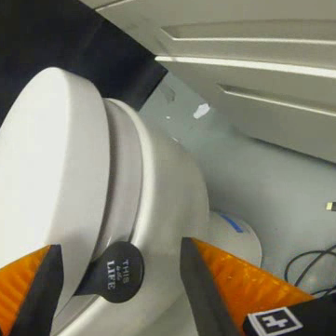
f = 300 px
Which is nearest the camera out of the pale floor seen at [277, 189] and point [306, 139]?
point [306, 139]
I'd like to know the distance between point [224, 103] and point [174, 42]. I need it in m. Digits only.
0.141
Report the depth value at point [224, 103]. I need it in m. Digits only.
0.425
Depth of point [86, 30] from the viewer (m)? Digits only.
0.861
